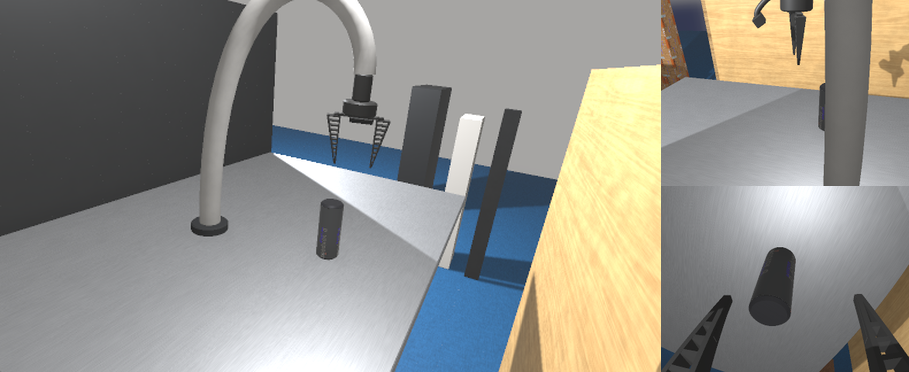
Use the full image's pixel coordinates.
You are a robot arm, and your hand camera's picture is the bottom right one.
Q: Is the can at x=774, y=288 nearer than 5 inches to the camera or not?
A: No
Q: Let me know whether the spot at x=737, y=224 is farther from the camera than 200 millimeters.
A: Yes
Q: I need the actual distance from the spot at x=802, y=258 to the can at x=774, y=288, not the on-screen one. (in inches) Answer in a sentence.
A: The Euclidean distance from the spot at x=802, y=258 to the can at x=774, y=288 measures 4.8 inches.
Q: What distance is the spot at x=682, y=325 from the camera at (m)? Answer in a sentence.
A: Along the camera's viewing axis, the spot at x=682, y=325 is 0.496 meters out.
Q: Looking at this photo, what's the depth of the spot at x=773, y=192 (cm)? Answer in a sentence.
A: From the lens, the spot at x=773, y=192 is about 26.8 centimeters away.
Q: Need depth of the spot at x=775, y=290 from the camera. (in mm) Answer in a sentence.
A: The spot at x=775, y=290 sits 225 millimeters from the camera.
